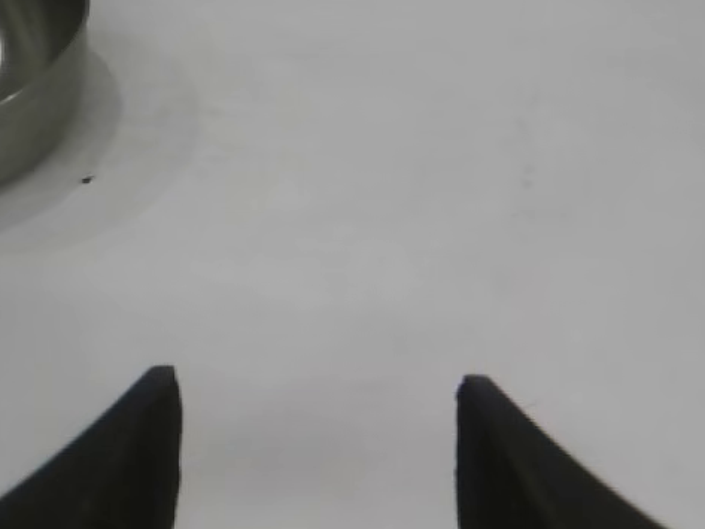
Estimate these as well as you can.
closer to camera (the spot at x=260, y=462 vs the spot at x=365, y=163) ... the spot at x=260, y=462
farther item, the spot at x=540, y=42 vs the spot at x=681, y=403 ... the spot at x=540, y=42
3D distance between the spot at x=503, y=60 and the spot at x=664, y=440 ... 288 mm
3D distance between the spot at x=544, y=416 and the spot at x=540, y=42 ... 299 mm
